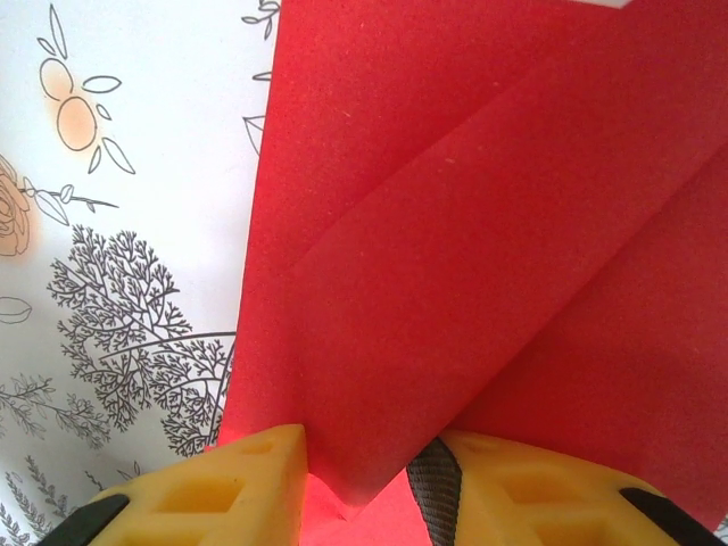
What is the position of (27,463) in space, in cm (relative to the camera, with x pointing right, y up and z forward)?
(-11.7, -6.6, 15.1)

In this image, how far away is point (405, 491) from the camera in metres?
0.093

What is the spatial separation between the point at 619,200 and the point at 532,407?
3.7 centimetres

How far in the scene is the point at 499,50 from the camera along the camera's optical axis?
6.6cm

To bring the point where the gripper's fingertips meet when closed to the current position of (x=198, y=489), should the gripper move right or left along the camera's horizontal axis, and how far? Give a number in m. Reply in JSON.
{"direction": "left", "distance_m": 0.028}

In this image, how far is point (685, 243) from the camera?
64mm

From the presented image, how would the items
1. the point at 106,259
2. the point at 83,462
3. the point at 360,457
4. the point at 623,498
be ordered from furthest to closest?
the point at 83,462 > the point at 106,259 > the point at 360,457 > the point at 623,498

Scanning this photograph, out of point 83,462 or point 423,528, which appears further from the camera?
point 83,462

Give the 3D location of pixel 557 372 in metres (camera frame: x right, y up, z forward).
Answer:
(0.032, -0.017, 0.074)

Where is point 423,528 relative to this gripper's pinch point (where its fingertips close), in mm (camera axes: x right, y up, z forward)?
(11, -20, 2)

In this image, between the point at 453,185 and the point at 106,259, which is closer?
the point at 453,185

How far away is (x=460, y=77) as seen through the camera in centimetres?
6.9

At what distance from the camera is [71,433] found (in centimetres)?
13.6

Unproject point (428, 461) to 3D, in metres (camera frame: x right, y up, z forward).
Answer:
(0.012, -0.036, 0.084)

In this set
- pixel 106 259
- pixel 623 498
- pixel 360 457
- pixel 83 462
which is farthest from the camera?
pixel 83 462

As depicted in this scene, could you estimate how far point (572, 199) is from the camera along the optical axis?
65 millimetres

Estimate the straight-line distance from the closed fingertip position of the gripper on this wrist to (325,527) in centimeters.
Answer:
2.7

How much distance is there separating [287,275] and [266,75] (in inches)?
1.46

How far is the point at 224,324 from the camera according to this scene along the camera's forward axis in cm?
10.0

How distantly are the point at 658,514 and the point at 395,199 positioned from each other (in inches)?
2.25

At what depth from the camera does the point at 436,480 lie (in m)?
0.083

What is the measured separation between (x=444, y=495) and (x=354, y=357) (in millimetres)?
29

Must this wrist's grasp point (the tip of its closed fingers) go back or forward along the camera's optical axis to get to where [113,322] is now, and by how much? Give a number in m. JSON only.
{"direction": "forward", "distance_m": 0.021}

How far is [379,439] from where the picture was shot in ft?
0.271

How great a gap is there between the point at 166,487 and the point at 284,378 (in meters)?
0.032

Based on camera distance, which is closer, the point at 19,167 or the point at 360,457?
the point at 360,457

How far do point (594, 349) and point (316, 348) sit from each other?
0.159ft
